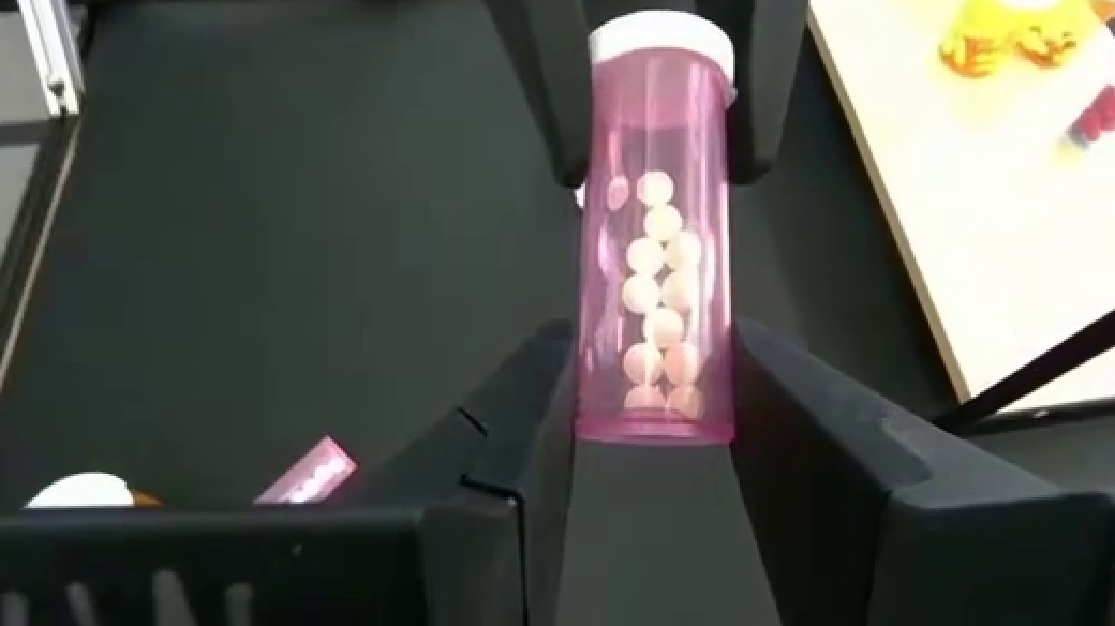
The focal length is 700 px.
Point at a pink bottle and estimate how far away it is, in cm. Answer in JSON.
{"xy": [652, 359], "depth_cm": 9.2}
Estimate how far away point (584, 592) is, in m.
0.334
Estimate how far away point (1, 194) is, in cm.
44.9
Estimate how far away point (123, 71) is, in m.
0.505
